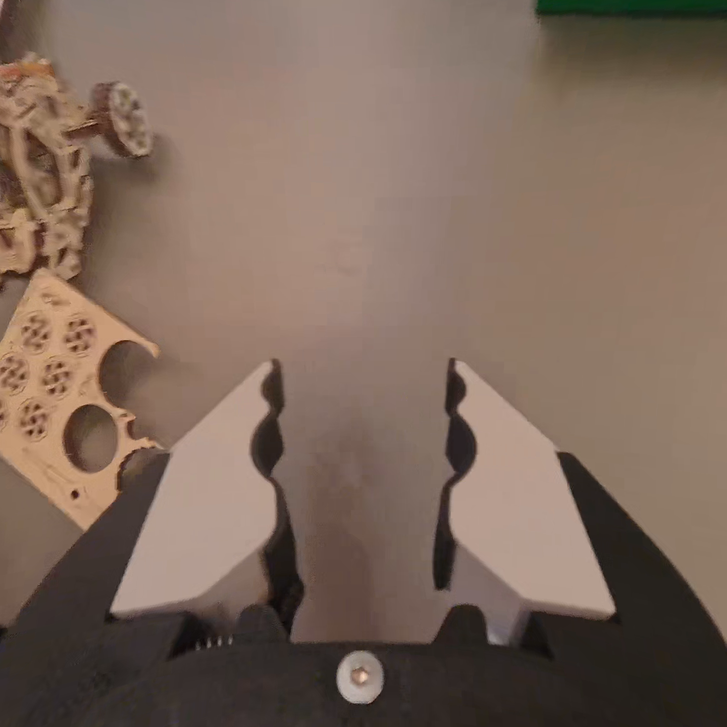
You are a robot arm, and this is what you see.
**distance from camera to the sheet located at (49, 404) in cm? Digits only.**
19.6

**From the camera, how far is point (489, 582) in cm? Digits only.**
6.3

**I need to know which is nearer the camera, point (224, 483) or point (314, 560).**
point (224, 483)

**Does the camera see point (390, 309) at a greater distance than point (407, 70)?**
nope

**Distance of the buggy located at (8, 157) from the lens in cm? Digits only.**
19.2

**What is the depth value of point (340, 373) in cm? Digits only.**
18.9

**Quick one: depth of point (326, 361) in cm? Digits only.**
19.1

